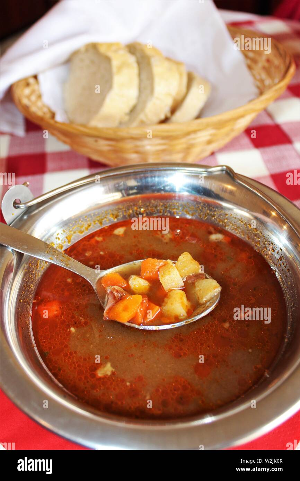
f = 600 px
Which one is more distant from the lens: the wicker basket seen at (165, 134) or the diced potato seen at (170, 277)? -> The wicker basket, I'd say.
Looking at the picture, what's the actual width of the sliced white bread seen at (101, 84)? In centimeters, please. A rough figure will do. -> About 7cm, judging by the image.
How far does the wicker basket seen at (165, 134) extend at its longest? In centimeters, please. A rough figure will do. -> around 20cm
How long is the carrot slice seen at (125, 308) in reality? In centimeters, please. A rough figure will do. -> Approximately 2cm.
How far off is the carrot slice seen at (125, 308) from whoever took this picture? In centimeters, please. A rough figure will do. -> 34cm from the camera.
